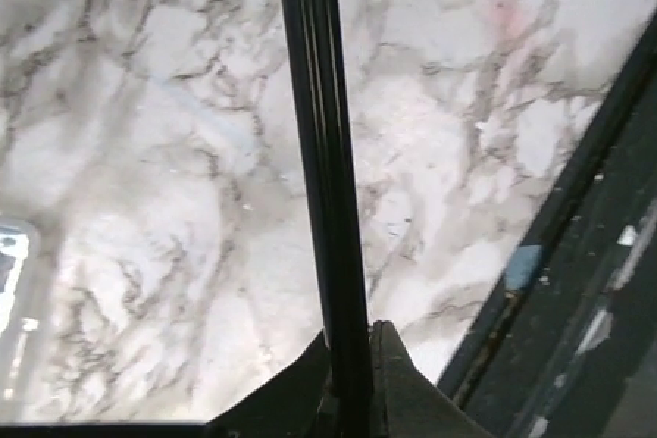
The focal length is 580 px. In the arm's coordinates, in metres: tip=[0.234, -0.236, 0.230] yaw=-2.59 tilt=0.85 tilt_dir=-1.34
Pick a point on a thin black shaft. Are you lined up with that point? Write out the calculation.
Thin black shaft: at (325, 65)
Going straight down, the gripper lands at: (256, 267)
Error right in the image ≈ -0.024 m, ignoring height (the point only appears right of the landing spot because of the viewpoint)
Error up in the image ≈ 0.051 m
Image right, in the arm's axes = (cos(yaw), sin(yaw)) = (cos(-2.59), sin(-2.59)) = (-0.852, -0.524)
Image up, in the arm's axes = (-sin(yaw), cos(yaw)) = (0.524, -0.852)
Move = error right · image right + error up · image up = -0.024 · (-0.852, -0.524) + 0.051 · (0.524, -0.852) = (0.047, -0.031) m
Goal = tip + move = (0.234, -0.236) + (0.047, -0.031) = (0.281, -0.267) m
Distance to move = √(0.047² + (-0.031)²) = 0.056 m
Lined up (within 0.02 m)? 0.056 ≥ 0.02, so no
